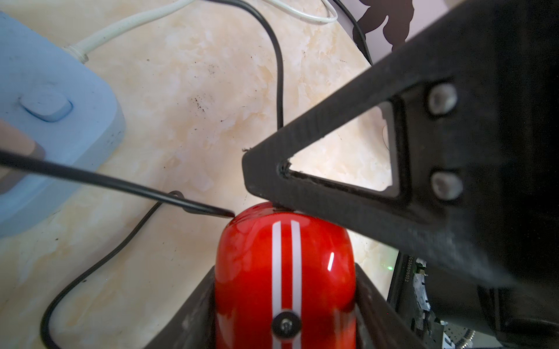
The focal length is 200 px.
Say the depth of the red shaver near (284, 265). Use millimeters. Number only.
65

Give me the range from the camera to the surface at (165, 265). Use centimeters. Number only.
13

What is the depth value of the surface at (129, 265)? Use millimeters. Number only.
125

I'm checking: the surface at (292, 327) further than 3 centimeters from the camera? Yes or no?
yes

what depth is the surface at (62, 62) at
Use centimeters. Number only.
11

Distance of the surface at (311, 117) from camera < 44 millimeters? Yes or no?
no

